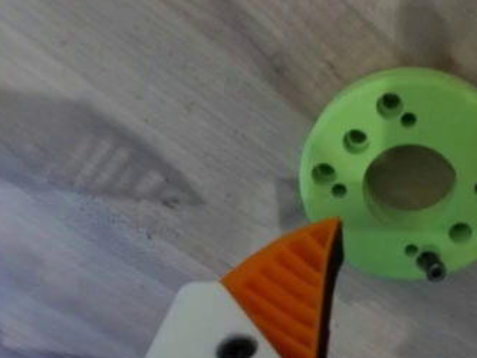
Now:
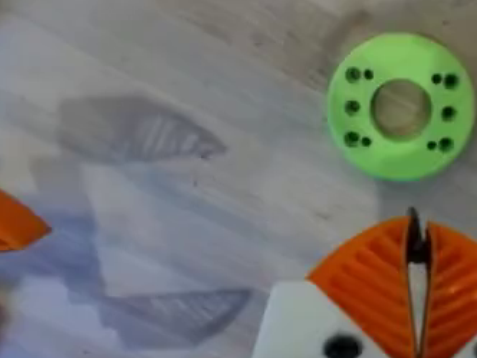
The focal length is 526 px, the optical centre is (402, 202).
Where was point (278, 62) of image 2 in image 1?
[303, 102]
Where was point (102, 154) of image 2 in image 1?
[12, 169]
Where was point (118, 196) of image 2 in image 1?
[31, 228]
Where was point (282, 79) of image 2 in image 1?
[304, 127]
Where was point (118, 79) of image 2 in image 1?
[48, 70]
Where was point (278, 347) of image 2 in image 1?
on the gripper
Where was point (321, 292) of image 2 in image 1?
on the gripper
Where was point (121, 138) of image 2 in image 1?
[44, 154]
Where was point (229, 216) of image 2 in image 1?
[190, 284]
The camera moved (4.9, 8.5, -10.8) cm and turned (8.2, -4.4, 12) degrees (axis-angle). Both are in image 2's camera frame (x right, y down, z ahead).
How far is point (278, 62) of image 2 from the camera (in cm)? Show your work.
Same point in image 1: (303, 102)
Lens distortion: small
Without the rotation = (303, 102) rotated by (-8.2, 4.4, -12) degrees = (335, 197)
Parallax in y = 197 - 62 = 135 px
Pixels from centre = 197 - 202 = -5 px
Depth = (focal length × move down - pixels from centre × move ahead) / parallax = (526 × 8.5 - (-5) × (-10.8)) / 135 = (4471 - 54) / 135 = 4417 / 135 = 32.7 cm
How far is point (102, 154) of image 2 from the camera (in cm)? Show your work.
Same point in image 1: (12, 169)
Lens distortion: small
Without the rotation = (12, 169) rotated by (-8.2, 4.4, -12) degrees = (76, 318)
Parallax in y = 318 - 154 = 164 px
Pixels from centre = 318 - 202 = 116 px
Depth = (focal length × move down - pixels from centre × move ahead) / parallax = (526 × 8.5 - 116 × (-10.8)) / 164 = (4471 - (-1252.8)) / 164 = 5723.8 / 164 = 34.9 cm
